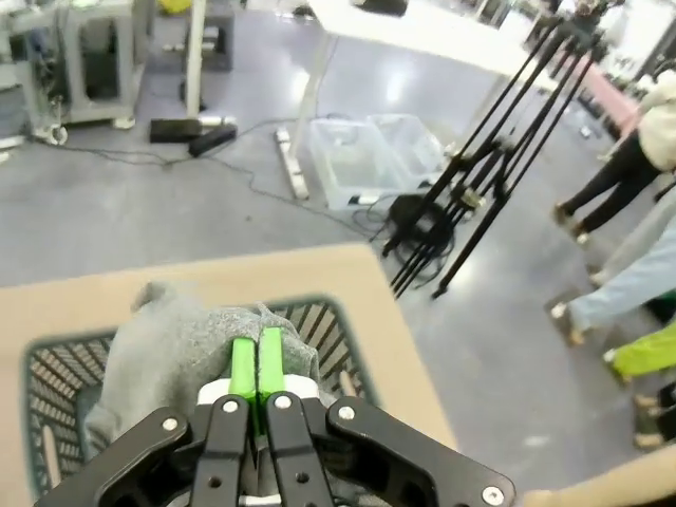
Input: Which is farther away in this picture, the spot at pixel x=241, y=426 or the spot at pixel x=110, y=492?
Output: The spot at pixel x=241, y=426
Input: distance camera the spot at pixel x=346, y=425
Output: 90 mm
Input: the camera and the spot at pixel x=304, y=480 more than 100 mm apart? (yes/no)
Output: No
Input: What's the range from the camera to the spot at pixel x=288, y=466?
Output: 77 mm
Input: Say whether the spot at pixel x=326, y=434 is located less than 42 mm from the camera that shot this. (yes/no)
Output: No
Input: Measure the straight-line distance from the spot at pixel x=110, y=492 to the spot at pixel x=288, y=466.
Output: 44 mm
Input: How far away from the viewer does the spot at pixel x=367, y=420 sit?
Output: 92 mm
